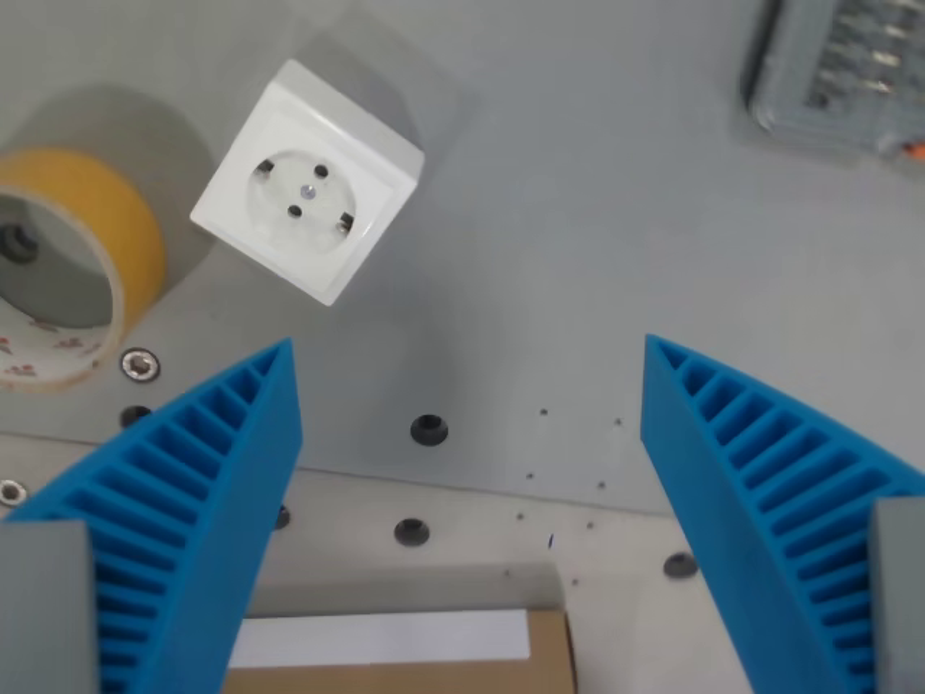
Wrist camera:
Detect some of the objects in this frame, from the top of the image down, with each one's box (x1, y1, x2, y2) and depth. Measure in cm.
- white power socket: [191, 61, 423, 305]; 33.1 cm
- yellow tape roll: [0, 149, 165, 392]; 33.5 cm

